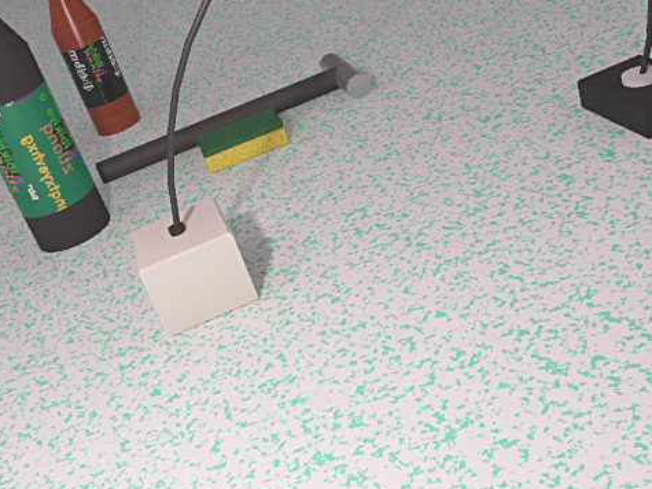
The bottle @ (x=13, y=107) has a depth from the camera of 76.9 centimeters.
From where the picture was taken, pixel (x=0, y=136) is about 77.8 centimeters away.
From the lens, the hammer @ (x=277, y=100) is about 96.3 centimeters away.
Depth comparison of the sponge @ (x=242, y=140) and pixel (x=606, y=94): the farther is the sponge @ (x=242, y=140).
The bottle @ (x=13, y=107) lies at a distance from the sponge @ (x=242, y=140) of about 22.3 centimeters.
